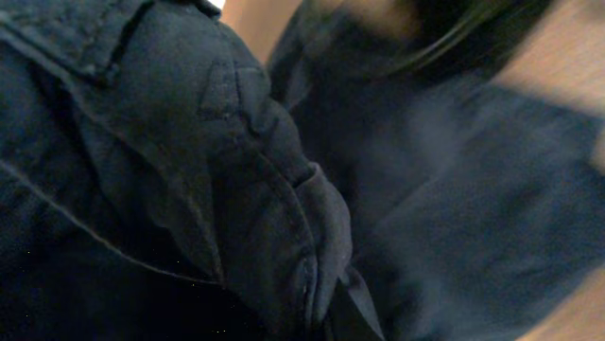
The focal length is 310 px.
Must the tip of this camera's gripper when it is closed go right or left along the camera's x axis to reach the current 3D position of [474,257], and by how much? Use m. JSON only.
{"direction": "right", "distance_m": 0.127}

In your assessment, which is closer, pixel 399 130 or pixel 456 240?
pixel 456 240

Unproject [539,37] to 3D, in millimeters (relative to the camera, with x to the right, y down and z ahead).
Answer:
(166, -94, 214)

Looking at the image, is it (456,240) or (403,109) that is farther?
(403,109)

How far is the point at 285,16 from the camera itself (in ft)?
1.03

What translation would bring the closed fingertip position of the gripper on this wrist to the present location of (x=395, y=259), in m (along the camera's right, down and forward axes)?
(0.071, 0.033, 0.137)

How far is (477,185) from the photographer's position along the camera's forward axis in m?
0.23

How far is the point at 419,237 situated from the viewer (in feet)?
0.77

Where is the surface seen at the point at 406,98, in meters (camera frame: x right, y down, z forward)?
(0.085, -0.059, 0.251)

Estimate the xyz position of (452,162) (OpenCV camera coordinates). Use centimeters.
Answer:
(11.5, -0.7, 23.6)

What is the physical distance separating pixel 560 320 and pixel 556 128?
0.439 ft

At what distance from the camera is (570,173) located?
0.682ft

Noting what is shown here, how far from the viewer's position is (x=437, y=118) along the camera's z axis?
0.24 metres

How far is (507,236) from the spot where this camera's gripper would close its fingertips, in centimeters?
19.5

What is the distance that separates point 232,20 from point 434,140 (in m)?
0.26

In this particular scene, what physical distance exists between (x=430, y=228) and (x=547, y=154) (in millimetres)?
96

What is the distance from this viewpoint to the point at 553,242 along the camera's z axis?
0.686 feet

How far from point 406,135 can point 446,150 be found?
1.28 inches

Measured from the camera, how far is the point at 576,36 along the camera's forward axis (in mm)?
204

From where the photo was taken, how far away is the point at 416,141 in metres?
0.24

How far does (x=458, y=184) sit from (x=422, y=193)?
0.03m

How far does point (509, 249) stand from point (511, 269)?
1.4 centimetres

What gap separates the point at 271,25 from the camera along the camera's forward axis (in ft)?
1.05

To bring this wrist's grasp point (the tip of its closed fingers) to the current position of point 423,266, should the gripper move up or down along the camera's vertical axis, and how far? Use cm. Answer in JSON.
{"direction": "down", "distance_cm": 3.8}
